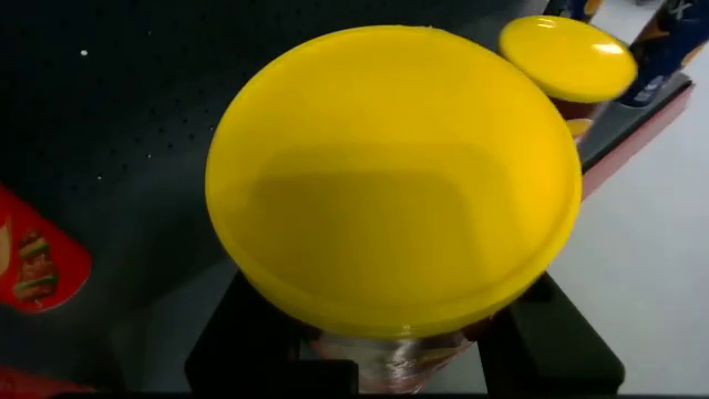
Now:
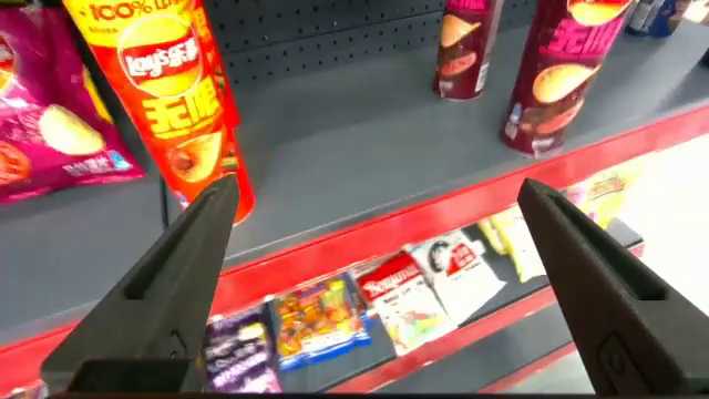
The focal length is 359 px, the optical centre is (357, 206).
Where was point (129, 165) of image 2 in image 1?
out of view
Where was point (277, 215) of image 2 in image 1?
out of view
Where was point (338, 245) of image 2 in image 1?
out of view
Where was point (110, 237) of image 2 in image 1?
out of view
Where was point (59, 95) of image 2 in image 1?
out of view
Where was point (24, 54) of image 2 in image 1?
out of view
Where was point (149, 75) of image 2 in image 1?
out of view
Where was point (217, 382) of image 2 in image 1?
out of view
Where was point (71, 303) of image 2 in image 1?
out of view
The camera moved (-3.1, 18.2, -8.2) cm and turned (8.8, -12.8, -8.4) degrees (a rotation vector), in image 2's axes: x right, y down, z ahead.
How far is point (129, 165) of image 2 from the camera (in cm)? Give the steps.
In image 1: out of view, so can't triangulate
Depth by eye ≈ 37.3 cm
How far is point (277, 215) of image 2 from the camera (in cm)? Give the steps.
In image 1: out of view, so can't triangulate
Depth by eye ≈ 33.2 cm
